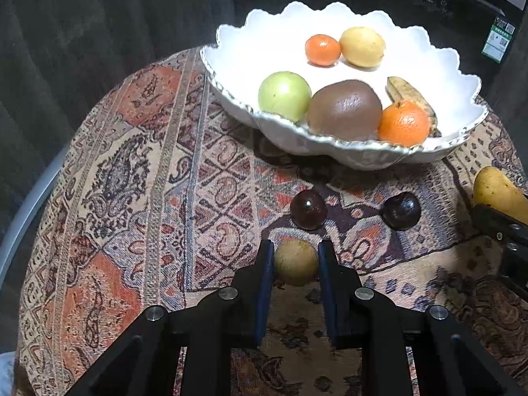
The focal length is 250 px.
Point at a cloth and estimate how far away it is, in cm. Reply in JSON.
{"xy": [138, 193], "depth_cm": 18.6}
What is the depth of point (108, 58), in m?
0.30
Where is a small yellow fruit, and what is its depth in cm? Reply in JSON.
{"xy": [296, 260], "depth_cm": 10.6}
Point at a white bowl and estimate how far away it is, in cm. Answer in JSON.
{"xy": [457, 89], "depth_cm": 21.4}
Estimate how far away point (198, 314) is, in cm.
6.2
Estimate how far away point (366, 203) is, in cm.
19.1
